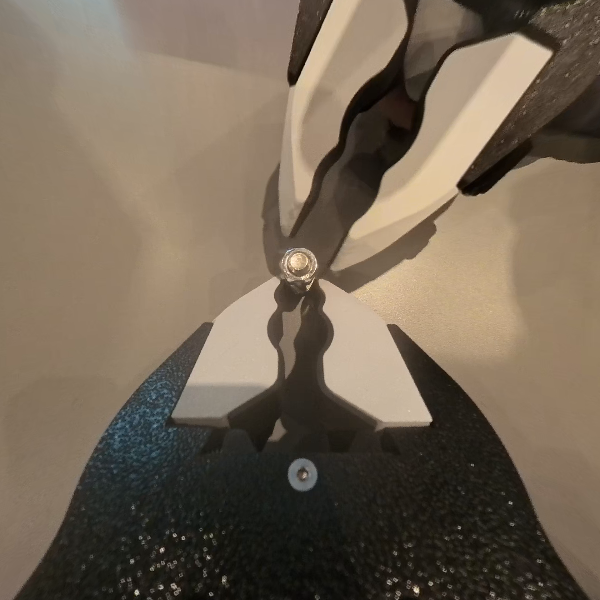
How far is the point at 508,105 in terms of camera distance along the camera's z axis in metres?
0.079

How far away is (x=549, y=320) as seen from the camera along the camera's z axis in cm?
14.2

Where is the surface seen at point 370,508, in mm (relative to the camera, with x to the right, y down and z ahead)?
(13, 37, 45)

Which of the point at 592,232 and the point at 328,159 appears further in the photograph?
the point at 592,232

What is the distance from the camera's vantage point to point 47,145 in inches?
6.59

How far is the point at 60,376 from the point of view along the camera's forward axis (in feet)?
0.455

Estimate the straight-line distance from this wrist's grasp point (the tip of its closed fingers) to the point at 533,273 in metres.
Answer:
0.137

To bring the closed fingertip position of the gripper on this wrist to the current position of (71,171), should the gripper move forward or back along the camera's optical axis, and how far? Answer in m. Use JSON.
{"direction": "forward", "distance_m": 0.020}

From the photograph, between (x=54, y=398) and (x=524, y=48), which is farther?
(x=54, y=398)

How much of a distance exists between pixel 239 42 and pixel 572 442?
1.061ft

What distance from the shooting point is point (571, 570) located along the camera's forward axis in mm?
119

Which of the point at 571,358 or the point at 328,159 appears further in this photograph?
the point at 571,358

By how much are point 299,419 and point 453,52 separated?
160 millimetres

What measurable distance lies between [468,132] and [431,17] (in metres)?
0.047

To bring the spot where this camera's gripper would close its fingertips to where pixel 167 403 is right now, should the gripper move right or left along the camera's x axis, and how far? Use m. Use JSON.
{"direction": "left", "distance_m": 0.036}

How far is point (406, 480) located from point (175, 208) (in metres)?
0.174

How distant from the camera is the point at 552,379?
136 millimetres

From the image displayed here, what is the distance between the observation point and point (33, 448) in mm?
132

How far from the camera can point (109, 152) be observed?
16.6cm

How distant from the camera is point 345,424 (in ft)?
0.231

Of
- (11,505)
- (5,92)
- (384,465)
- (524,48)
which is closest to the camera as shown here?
(384,465)

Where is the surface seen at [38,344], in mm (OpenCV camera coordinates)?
(-148, 25, 142)

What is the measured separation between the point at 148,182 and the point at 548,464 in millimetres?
277

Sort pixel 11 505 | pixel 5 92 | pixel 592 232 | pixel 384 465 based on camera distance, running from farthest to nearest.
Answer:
pixel 5 92, pixel 592 232, pixel 11 505, pixel 384 465

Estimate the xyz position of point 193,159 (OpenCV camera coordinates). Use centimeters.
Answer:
(-7.0, -9.2, 16.5)

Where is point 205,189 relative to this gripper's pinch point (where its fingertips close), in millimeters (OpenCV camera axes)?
(-61, -62, 17)

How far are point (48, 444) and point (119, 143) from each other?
18.4cm
